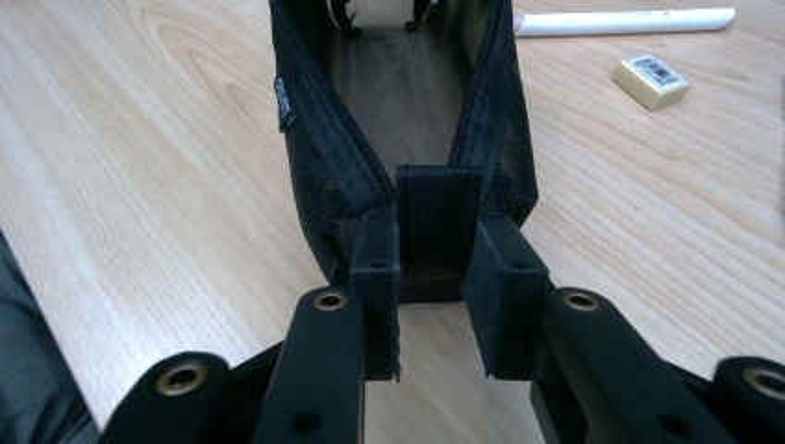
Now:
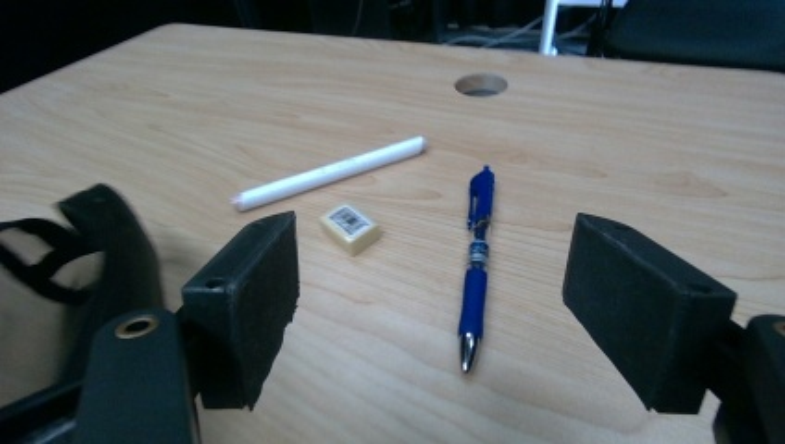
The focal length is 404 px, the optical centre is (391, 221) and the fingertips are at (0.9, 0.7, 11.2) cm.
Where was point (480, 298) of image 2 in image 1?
out of view
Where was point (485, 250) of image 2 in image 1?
out of view
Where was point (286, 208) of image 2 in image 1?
[564, 46]
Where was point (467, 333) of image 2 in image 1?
out of view
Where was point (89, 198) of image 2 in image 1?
out of view
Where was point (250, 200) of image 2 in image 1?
[530, 27]
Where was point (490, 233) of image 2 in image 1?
out of view
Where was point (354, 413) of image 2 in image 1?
[672, 248]
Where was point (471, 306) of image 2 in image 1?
out of view
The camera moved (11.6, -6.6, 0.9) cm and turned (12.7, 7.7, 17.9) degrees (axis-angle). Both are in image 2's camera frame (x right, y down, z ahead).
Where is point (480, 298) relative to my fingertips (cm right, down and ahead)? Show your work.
Match in image 1: out of view, so can't triangulate
Depth by eye ≈ 19.7 cm
Right of the camera = (x − centre x) × depth / focal length = (480 − 391) × 19.7 / 404 = 4.3 cm
Down from the camera = (y − centre y) × depth / focal length = (298 − 221) × 19.7 / 404 = 3.8 cm
Offset = (right, down, depth) − fingertips = (4.3, 3.8, 19.7) − (0.9, 0.7, 11.2) = (3.4, 3.1, 8.5) cm
Between the fingers? no
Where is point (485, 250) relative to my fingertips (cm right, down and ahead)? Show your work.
Match in image 1: out of view, so can't triangulate
Depth by eye ≈ 21.9 cm
Right of the camera = (x − centre x) × depth / focal length = (485 − 391) × 21.9 / 404 = 5.1 cm
Down from the camera = (y − centre y) × depth / focal length = (250 − 221) × 21.9 / 404 = 1.6 cm
Offset = (right, down, depth) − fingertips = (5.1, 1.6, 21.9) − (0.9, 0.7, 11.2) = (4.2, 0.9, 10.7) cm
Between the fingers? no
